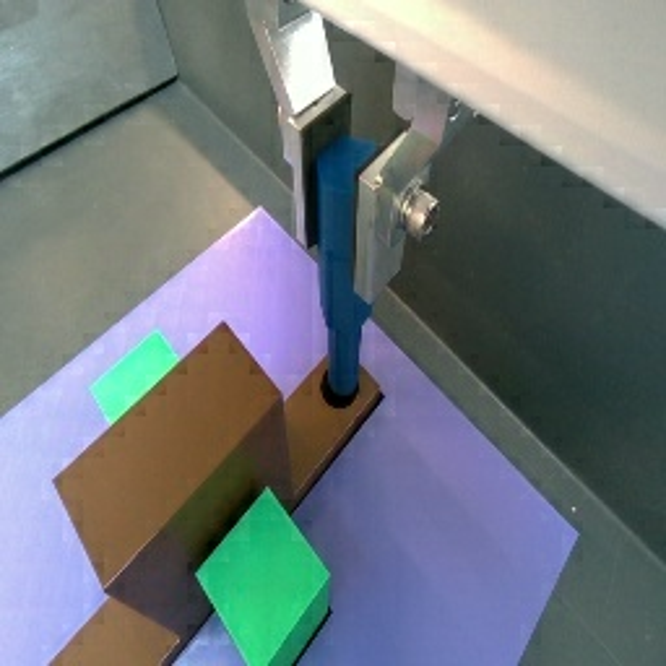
nearer the camera, pixel <68, 617> or pixel <425, 133>: Pixel <425, 133>.
range to pixel <407, 279>: 303 mm.
pixel <407, 279> → pixel <87, 472> length: 237 mm.
